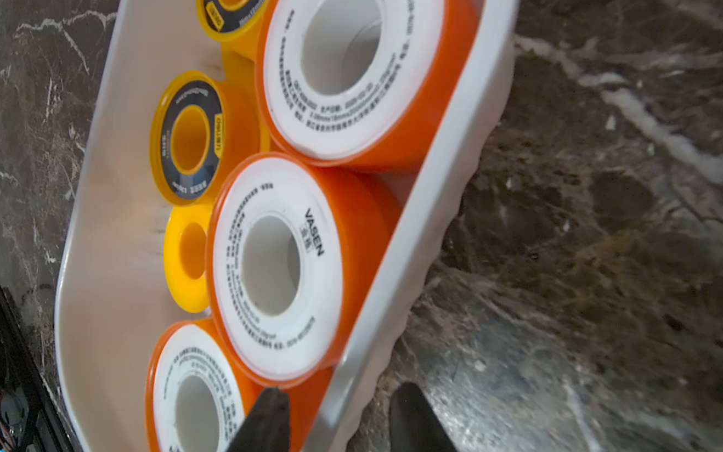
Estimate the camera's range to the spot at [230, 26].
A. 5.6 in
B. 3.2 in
A
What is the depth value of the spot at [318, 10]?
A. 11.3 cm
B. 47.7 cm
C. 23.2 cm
A
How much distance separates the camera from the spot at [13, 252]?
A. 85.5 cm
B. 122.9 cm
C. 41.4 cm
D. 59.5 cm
C
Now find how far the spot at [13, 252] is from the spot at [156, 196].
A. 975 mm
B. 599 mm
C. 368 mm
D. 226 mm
C
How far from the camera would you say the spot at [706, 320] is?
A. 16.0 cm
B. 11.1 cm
B
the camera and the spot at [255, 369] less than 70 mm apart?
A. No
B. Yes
A
